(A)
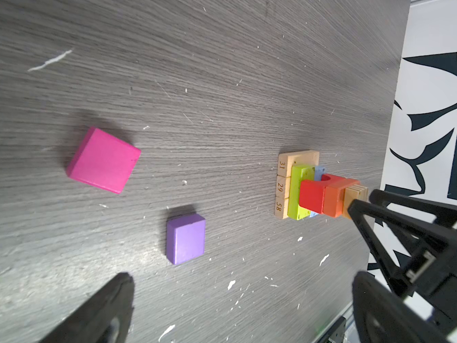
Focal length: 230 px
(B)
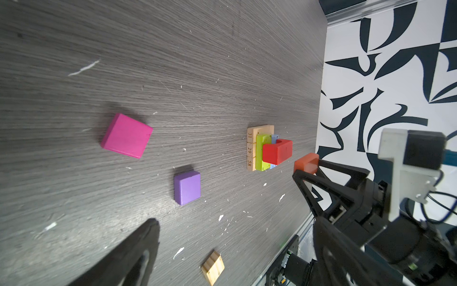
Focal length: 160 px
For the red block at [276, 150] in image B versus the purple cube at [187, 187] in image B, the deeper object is the red block.
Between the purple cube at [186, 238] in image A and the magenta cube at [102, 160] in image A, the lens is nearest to the magenta cube.
